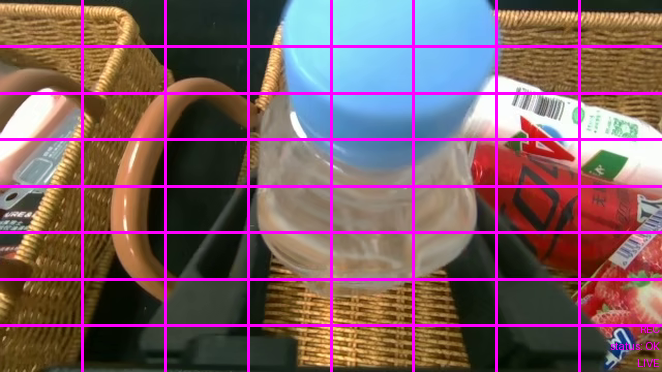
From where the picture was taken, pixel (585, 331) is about 0.08m away.
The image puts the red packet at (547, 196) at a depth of 0.18m.
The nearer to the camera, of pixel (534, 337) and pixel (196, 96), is pixel (534, 337).
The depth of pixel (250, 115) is 0.18m.
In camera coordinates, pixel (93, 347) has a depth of 0.22m.
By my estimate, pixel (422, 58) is 0.06m from the camera.
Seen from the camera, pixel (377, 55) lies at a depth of 0.06m.
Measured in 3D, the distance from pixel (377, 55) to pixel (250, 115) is 0.13m.
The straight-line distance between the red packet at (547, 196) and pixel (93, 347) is 0.29m.
